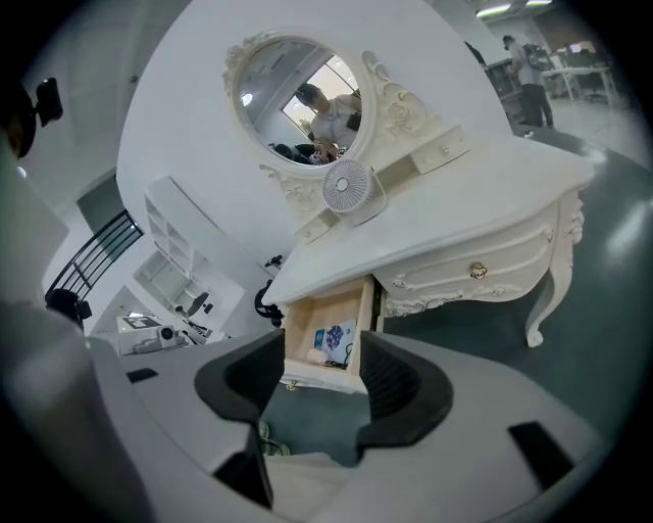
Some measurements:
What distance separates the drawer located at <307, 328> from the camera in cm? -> 52.2
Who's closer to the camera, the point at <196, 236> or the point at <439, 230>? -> point at <439, 230>
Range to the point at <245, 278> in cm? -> 113.8
